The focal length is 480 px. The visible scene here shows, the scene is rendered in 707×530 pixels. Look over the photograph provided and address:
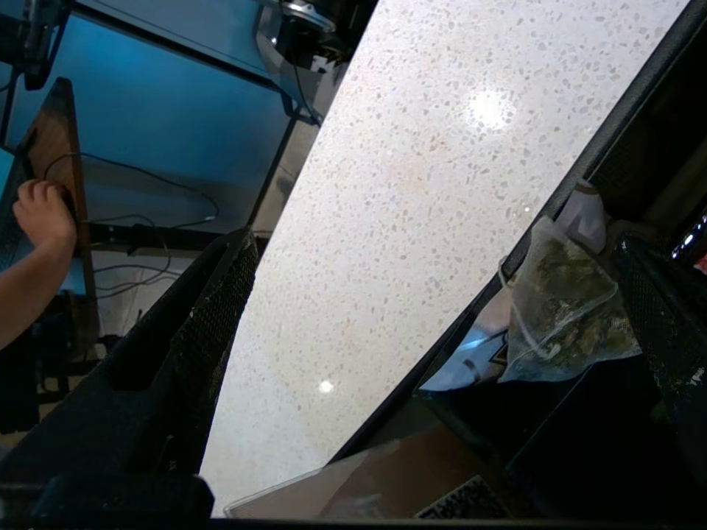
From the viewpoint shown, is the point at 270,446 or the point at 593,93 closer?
the point at 593,93

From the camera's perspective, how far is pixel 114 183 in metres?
1.591

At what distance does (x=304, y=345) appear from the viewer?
373mm

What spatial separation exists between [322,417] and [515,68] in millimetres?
264

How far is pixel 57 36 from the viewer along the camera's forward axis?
1072 mm

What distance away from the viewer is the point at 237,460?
0.432 metres

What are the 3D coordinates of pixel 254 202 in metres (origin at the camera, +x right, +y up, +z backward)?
(-0.376, 0.241, -1.924)

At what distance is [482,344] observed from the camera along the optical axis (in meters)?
0.163

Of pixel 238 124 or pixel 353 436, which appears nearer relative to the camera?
pixel 353 436

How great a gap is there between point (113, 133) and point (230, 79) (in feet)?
1.280

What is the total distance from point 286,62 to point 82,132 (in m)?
0.620

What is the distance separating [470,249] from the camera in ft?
0.903

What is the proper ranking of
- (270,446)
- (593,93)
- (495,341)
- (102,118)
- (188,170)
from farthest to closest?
(188,170) > (102,118) > (270,446) > (593,93) > (495,341)

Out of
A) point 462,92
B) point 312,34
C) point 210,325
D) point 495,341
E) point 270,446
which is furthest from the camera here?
point 312,34

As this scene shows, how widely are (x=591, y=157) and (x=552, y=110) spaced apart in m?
0.119

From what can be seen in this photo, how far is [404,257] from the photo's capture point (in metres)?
0.310

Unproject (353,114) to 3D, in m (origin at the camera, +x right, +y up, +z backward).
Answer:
(0.002, 0.108, -0.351)

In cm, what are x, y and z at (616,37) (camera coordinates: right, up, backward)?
(13.0, 11.3, -22.8)

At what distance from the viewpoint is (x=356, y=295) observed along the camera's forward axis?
1.109ft

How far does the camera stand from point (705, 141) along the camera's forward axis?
0.160 meters

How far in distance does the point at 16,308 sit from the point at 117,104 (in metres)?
0.891

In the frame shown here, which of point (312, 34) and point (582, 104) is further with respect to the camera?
point (312, 34)

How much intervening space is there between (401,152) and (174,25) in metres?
1.380
